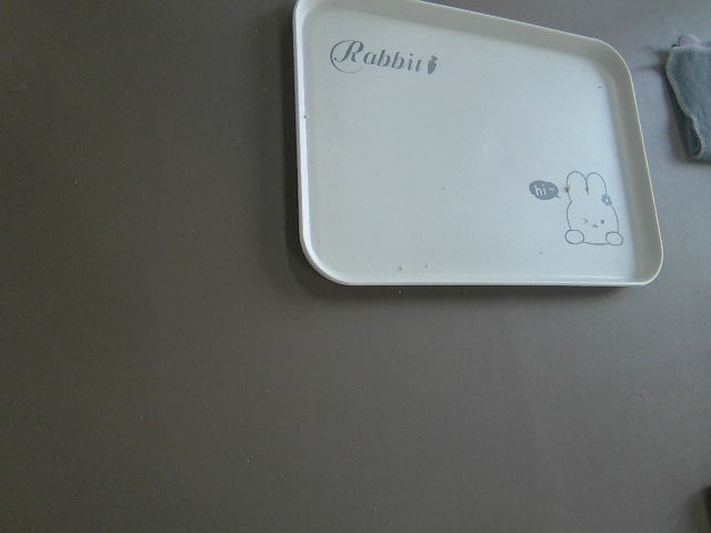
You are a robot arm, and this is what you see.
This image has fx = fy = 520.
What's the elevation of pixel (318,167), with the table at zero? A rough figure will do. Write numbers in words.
zero centimetres
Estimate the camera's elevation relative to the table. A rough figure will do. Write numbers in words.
thirty-two centimetres
